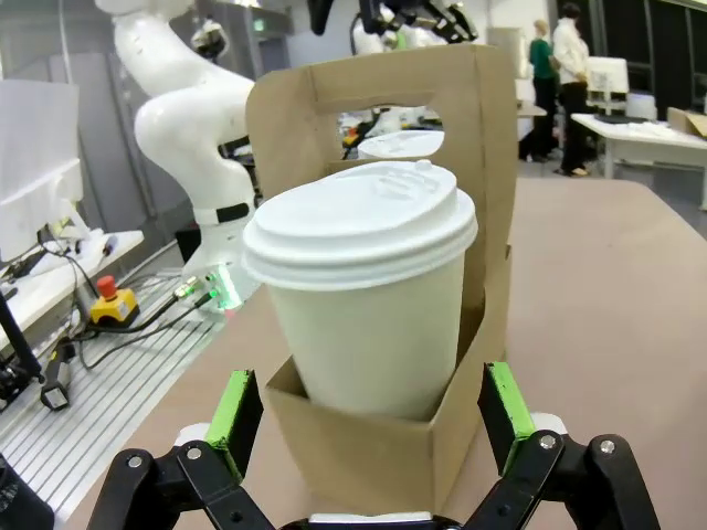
- Report the depth value at the spot at x=113, y=505. Round it.
- Close to 0.07 m.
- What's the 3D distance the spot at x=136, y=258 to the spot at x=245, y=93? Round it.
- I'd say 2.98 m.
- The spot at x=611, y=432 vs the spot at x=136, y=258: is the first one nearer the camera?
- yes
- What depth does the camera see the spot at x=67, y=172 at? Round it.
- About 0.89 m from the camera.
